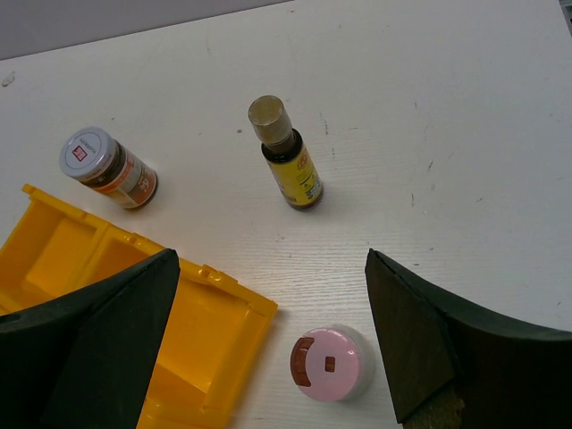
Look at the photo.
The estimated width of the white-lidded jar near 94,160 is 5.6 cm.
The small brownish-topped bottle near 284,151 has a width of 3.4 cm.
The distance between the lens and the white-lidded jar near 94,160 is 36.3 cm.
